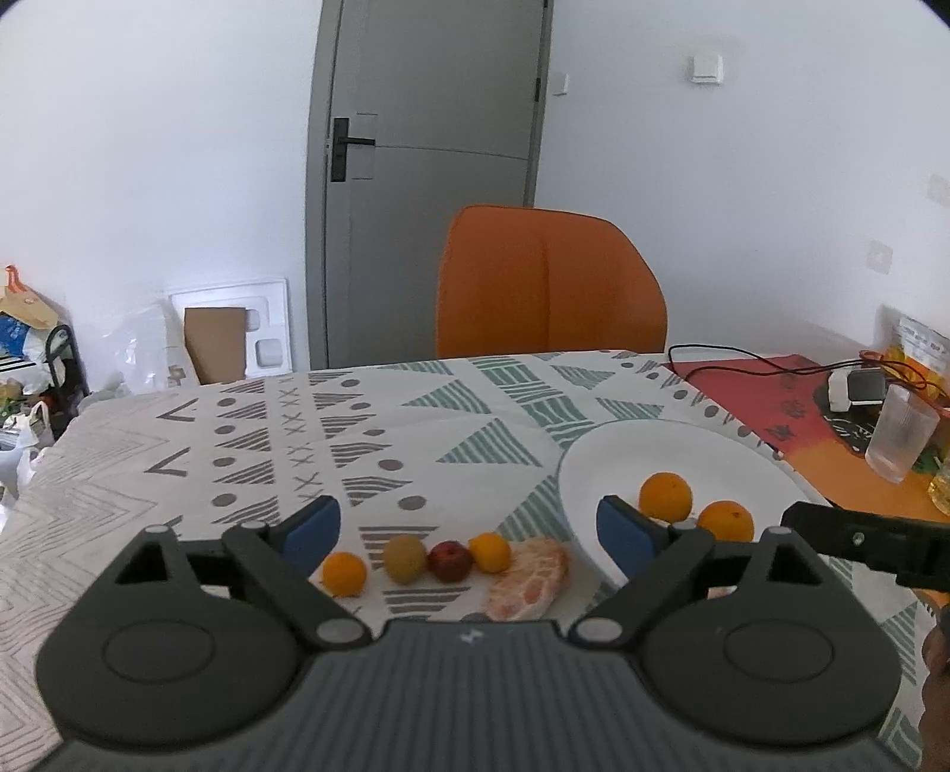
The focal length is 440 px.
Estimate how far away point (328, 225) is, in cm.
141.7
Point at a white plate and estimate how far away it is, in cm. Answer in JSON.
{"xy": [615, 456], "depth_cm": 31.3}
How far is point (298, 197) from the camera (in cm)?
133.4
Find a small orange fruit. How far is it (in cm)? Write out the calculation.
Pixel: (490, 550)
Endpoints: (474, 560), (509, 544)
Size in the image = sqrt((509 - 474)^2 + (560 - 544)^2) = 38 px
True size ≈ 2.2 cm
Distance from the camera = focal length * true size / size in the image = 440 * 2.2 / 38 = 25.5 cm
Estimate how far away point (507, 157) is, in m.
1.527
